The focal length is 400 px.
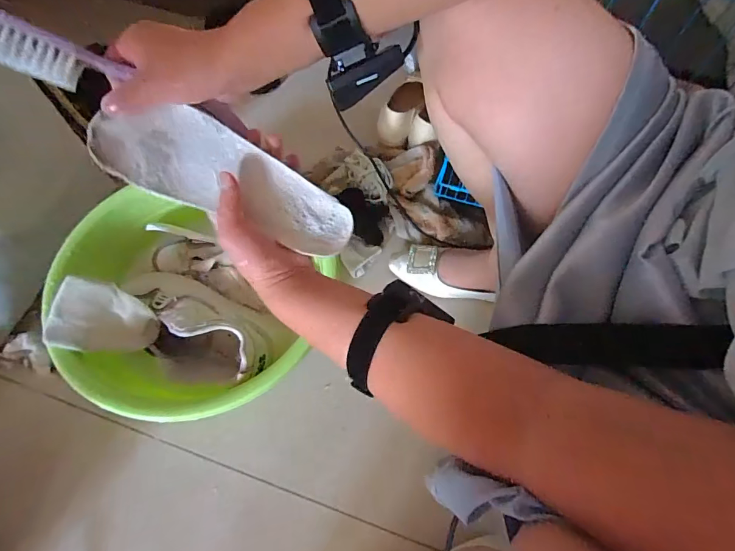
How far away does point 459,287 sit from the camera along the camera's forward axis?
24.73 inches

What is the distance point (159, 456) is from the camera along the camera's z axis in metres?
0.551

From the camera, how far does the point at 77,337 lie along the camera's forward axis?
46.9 cm

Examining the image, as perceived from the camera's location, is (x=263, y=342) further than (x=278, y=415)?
No

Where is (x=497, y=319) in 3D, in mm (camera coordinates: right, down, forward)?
(111, 38, 344)

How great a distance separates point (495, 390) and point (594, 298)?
0.433ft

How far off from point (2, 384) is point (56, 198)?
0.290 metres

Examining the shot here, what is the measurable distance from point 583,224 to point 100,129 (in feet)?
1.361

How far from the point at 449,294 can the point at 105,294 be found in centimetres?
48.2

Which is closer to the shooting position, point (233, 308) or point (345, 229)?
point (345, 229)

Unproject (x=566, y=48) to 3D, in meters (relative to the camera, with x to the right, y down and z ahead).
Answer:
(0.154, -0.176, 0.312)

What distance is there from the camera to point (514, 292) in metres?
0.337

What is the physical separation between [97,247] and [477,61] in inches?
20.70

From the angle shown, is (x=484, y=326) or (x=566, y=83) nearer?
(x=566, y=83)

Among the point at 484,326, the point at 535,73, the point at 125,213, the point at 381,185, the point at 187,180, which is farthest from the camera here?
the point at 381,185

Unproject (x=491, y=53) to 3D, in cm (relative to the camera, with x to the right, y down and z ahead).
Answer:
(9.8, -17.4, 31.6)

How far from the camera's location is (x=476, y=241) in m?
0.701

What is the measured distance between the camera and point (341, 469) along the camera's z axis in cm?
55.0

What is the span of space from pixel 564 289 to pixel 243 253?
26.2 cm

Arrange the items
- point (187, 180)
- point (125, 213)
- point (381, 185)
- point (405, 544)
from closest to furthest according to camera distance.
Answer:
1. point (187, 180)
2. point (405, 544)
3. point (125, 213)
4. point (381, 185)

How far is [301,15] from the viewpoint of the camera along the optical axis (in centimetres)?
29.9

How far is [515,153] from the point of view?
347 millimetres

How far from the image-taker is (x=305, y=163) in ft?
3.060
